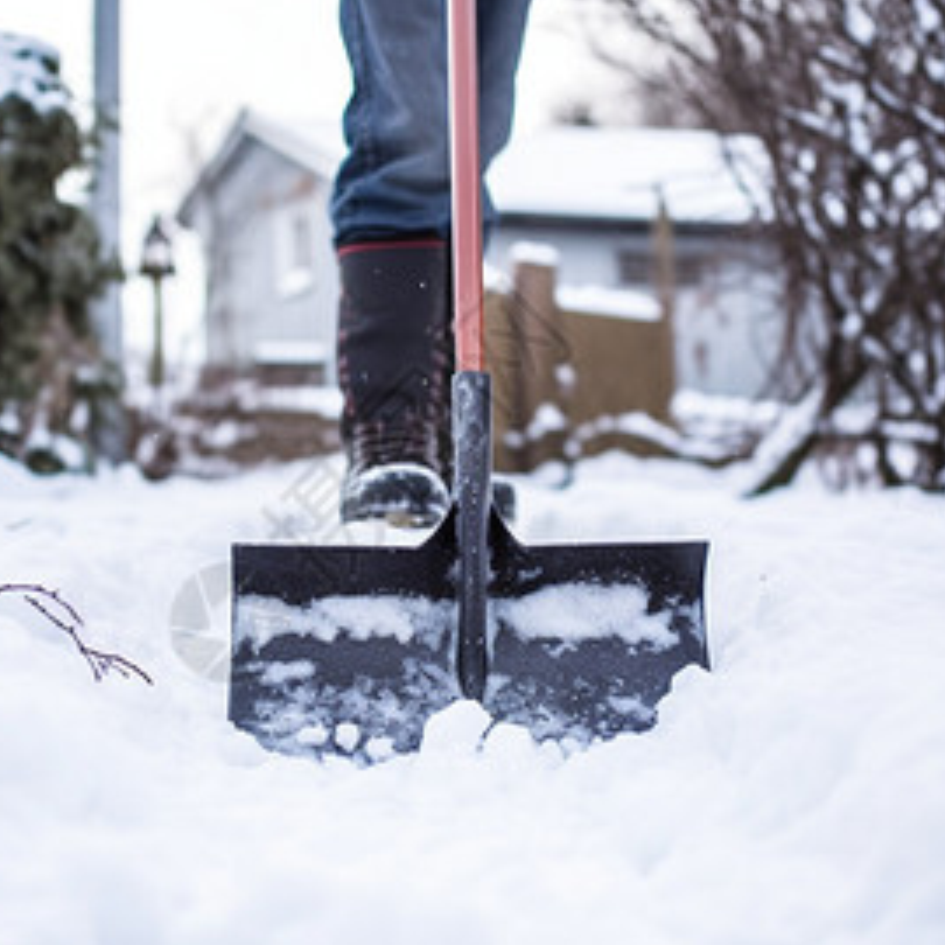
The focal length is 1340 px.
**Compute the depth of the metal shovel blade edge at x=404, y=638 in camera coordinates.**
Approximately 1.3m

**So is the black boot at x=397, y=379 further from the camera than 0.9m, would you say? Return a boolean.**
True

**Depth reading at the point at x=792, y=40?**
Approximately 1.9m

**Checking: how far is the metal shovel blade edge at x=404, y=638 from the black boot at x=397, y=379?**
Approximately 0.3m

